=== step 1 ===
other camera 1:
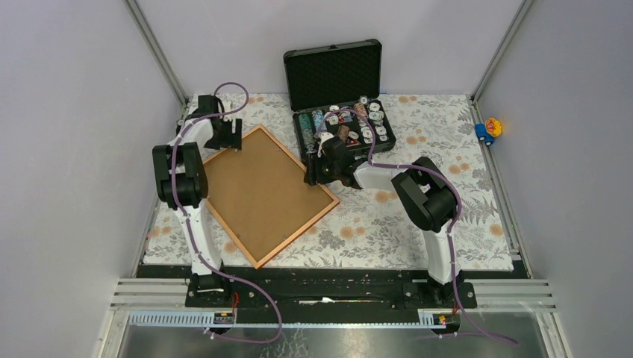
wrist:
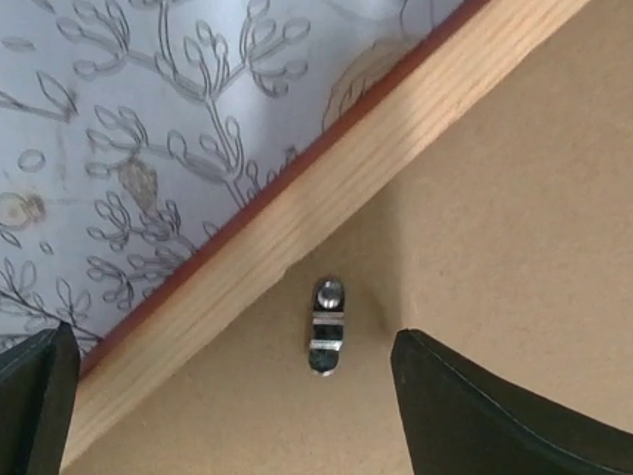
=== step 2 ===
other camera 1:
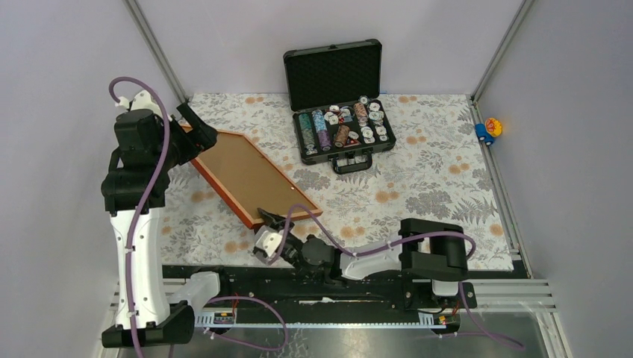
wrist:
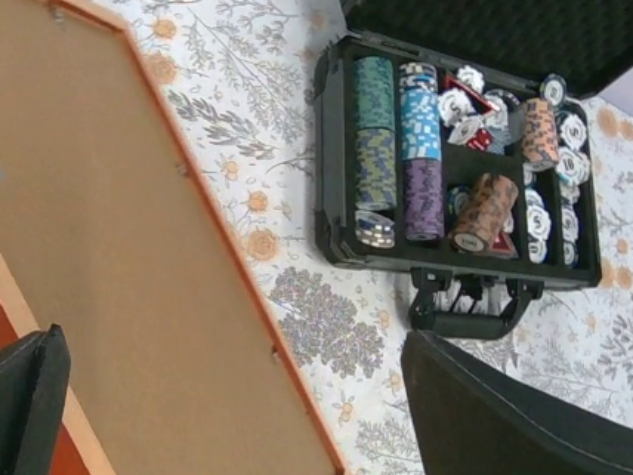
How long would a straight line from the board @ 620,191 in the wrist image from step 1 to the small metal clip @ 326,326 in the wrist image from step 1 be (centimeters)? 7.6
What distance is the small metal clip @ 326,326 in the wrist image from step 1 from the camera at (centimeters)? 15.6
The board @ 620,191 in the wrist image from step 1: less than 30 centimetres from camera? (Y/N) Y
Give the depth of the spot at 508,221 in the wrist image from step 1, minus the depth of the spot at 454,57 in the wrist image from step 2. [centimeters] -49.8
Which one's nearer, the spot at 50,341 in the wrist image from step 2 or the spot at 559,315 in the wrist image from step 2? spot at 50,341 in the wrist image from step 2
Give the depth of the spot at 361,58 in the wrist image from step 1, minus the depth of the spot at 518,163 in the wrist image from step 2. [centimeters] -53.5
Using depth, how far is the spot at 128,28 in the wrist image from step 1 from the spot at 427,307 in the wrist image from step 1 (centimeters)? 9.7
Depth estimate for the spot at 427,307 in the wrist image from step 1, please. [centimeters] 16.3
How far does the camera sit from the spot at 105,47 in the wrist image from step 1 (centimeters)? 13.9
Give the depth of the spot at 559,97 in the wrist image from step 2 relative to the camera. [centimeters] 71.7
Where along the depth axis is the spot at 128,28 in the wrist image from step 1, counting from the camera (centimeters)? 13.8
